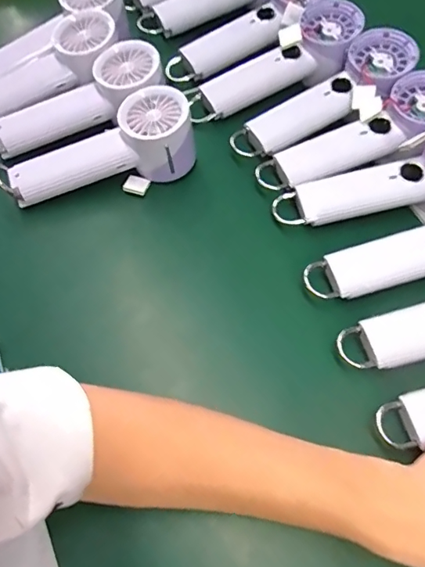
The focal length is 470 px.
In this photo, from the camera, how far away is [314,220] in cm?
43.4

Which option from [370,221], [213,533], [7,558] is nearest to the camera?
[213,533]

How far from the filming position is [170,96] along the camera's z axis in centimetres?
42.2

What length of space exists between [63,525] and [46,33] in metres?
0.453

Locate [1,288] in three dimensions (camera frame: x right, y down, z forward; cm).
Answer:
(-19.1, 0.5, 42.1)

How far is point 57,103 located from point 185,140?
0.459 ft

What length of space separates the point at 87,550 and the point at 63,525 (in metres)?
0.024

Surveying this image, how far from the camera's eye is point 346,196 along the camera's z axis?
430mm

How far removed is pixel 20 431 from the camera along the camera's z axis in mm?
246

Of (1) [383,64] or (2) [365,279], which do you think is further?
(1) [383,64]

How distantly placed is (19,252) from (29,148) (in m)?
0.106

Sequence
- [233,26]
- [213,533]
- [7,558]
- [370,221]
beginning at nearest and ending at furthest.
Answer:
[213,533] → [7,558] → [370,221] → [233,26]

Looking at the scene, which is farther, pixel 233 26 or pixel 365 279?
pixel 233 26

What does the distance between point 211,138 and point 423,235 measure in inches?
8.77

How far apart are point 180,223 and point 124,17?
10.38 inches

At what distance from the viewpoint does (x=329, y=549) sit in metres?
0.331

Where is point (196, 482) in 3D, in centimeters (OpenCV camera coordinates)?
(-0.9, 11.4, 26.8)

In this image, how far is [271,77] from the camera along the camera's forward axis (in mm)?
498

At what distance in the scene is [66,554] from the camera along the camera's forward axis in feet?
1.012

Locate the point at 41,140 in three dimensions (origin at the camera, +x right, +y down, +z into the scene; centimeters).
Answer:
(-16.8, -14.0, 45.8)

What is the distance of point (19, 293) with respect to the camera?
0.424m

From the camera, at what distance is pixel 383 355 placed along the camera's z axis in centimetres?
37.2
